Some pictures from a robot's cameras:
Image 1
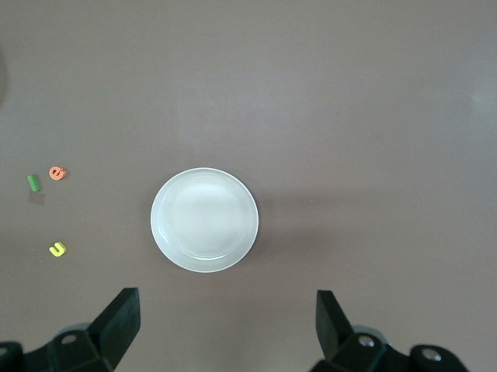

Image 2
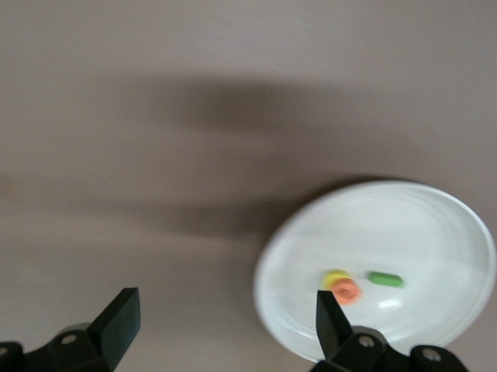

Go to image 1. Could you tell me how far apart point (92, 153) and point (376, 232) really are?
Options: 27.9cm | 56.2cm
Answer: 56.2cm
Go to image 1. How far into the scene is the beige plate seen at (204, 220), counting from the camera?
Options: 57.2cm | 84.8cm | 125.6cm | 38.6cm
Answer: 57.2cm
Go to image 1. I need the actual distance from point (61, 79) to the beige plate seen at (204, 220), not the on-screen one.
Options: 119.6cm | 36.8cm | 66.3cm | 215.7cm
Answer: 36.8cm
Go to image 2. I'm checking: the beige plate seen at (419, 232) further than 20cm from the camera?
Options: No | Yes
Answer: Yes
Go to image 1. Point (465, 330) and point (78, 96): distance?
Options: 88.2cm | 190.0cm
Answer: 88.2cm
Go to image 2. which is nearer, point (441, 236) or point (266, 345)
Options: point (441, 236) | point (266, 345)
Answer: point (441, 236)
